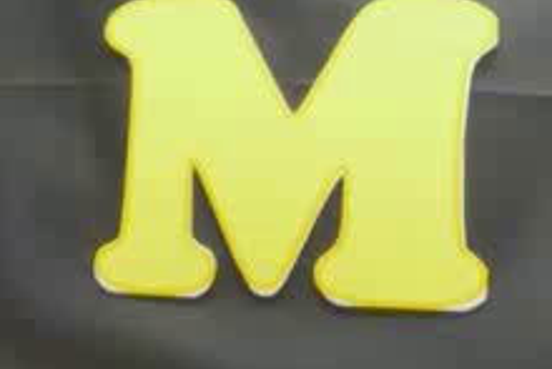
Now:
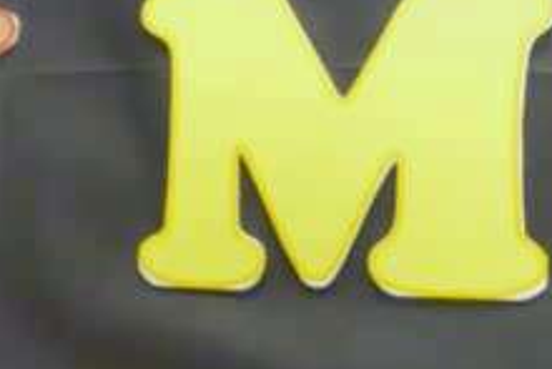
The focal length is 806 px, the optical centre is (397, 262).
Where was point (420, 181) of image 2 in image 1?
[365, 196]
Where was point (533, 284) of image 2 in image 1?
[473, 296]
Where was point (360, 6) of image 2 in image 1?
[312, 25]
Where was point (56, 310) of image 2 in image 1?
[14, 312]
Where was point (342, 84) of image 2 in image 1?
[293, 100]
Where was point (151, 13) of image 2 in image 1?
[114, 29]
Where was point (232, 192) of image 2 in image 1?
[185, 202]
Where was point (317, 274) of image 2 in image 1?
[265, 283]
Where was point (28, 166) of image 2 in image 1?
out of view
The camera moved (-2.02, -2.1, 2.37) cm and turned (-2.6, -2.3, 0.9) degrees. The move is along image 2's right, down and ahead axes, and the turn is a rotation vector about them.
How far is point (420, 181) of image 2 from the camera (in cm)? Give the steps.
Match in image 1: (365, 196)
Lens distortion: too large to triangulate
Estimated depth ≈ 67.4 cm
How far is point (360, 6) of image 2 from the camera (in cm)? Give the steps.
Match in image 1: (312, 25)
Lens distortion: too large to triangulate
Estimated depth ≈ 67.1 cm
